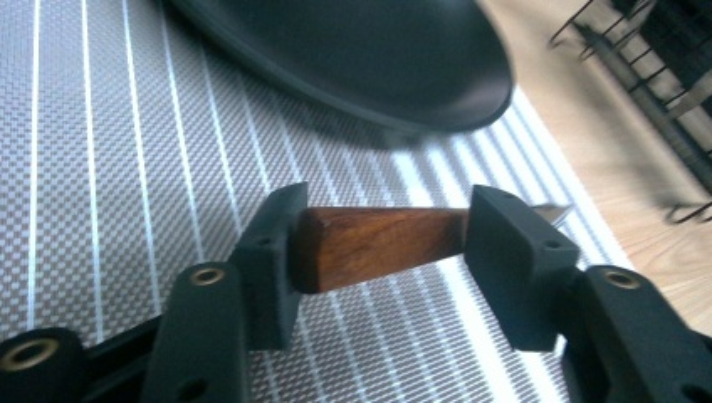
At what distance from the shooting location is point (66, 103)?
116 mm

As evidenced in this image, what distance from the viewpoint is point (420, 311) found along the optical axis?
0.14 m

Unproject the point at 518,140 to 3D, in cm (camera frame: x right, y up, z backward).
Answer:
(10.5, 4.0, -23.6)

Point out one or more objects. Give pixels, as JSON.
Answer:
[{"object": "brown handle", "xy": [376, 245]}]

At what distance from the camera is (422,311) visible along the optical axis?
137mm

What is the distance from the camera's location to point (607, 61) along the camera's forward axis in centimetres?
39.0

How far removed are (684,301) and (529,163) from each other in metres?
0.13

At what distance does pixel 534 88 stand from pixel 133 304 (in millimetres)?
309

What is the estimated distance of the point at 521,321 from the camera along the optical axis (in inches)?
3.14

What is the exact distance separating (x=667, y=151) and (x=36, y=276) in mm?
484

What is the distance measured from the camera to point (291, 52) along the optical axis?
17.1 cm

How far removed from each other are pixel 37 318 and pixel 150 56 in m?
0.10

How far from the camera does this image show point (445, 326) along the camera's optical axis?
139mm

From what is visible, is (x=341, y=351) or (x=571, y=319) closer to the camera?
(x=571, y=319)

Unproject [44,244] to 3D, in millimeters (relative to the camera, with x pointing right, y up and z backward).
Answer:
(-82, -11, -95)

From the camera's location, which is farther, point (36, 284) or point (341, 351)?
point (341, 351)

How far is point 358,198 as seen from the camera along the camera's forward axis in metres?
0.15

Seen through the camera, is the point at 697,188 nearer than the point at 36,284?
No
